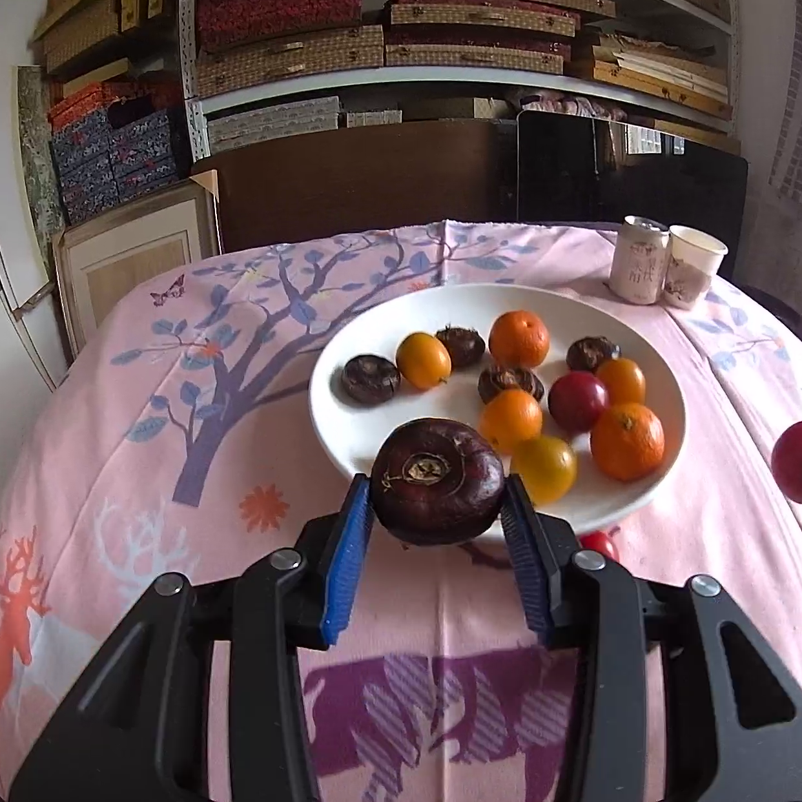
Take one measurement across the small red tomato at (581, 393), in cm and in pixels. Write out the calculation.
True size ≈ 3.8 cm
Opposite edges: (557, 423), (596, 377)
Size in the image = √((596 − 557)² + (423 − 377)²) = 60 px
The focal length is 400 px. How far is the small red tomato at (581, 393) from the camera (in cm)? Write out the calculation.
Depth = focal length × true size / size in the image = 400 × 3.8 / 60 = 25.3 cm
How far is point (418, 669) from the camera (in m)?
0.149
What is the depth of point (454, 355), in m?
0.291
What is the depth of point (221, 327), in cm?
37.3
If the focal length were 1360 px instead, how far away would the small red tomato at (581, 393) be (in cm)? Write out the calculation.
Depth = focal length × true size / size in the image = 1360 × 3.8 / 60 = 86.1 cm
